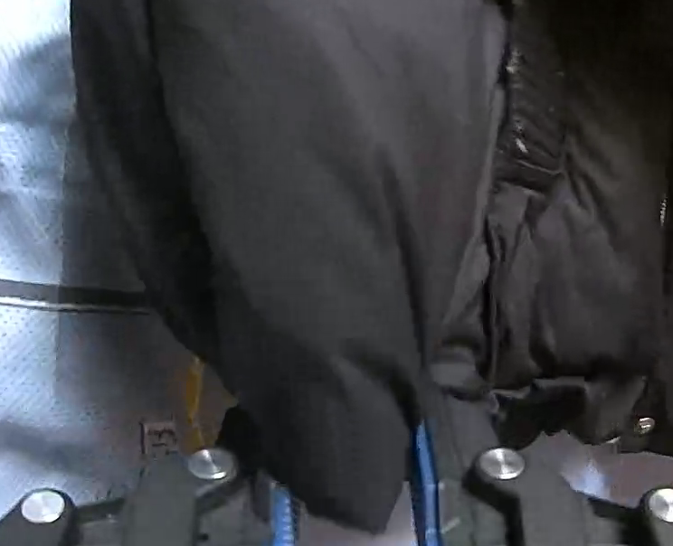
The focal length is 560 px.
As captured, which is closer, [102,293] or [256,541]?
[256,541]

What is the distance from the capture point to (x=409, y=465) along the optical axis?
3.45 inches

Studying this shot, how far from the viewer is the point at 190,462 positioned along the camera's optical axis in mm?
77

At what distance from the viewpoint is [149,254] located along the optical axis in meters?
0.085

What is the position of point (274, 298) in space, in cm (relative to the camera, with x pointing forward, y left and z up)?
(7.4, 0.8, -0.3)

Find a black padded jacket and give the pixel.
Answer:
[399,23]

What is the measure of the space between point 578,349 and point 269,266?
0.098 meters

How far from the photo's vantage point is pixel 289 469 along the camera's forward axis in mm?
80

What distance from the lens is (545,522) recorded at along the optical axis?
6.4 centimetres

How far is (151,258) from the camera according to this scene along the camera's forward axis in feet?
0.280

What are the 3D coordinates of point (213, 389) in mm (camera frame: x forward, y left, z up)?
(136, 31, -30)

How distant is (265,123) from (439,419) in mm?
54

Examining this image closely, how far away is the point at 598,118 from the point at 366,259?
0.316ft

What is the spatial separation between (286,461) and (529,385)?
8.2 cm

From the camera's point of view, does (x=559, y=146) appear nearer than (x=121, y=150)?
No

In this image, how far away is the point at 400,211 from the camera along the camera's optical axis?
8.1 cm

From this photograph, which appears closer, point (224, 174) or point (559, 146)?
point (224, 174)

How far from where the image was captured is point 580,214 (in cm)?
13.4
